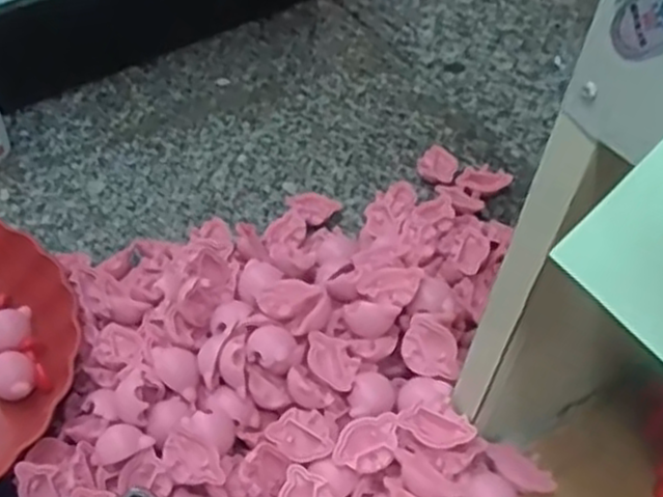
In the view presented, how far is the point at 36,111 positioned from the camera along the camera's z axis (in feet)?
2.141

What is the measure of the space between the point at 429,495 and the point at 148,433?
0.146m

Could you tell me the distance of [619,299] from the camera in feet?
0.856

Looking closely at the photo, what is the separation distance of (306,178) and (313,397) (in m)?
0.253

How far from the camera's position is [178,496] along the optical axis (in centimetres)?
38.6

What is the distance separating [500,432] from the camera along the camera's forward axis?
429 mm

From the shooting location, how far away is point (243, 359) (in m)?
0.414

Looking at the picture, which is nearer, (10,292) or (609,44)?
(609,44)

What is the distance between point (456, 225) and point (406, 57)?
10.01 inches

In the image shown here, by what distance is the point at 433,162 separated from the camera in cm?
61.8

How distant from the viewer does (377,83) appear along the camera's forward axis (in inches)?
28.00

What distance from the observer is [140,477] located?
383 mm

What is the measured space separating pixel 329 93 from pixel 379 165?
0.097 meters

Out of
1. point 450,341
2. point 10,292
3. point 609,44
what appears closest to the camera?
point 609,44

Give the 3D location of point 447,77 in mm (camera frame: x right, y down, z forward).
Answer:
(93, -139, 728)

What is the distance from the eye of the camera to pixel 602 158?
0.294 m

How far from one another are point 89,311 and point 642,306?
1.059 ft

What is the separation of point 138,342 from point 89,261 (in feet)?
0.351

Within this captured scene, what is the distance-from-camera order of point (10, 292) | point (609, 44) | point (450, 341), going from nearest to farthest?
point (609, 44), point (450, 341), point (10, 292)

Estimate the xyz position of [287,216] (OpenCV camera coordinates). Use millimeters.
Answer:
(-33, -20, 562)

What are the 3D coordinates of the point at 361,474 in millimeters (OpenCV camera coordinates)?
(15, 117, 399)
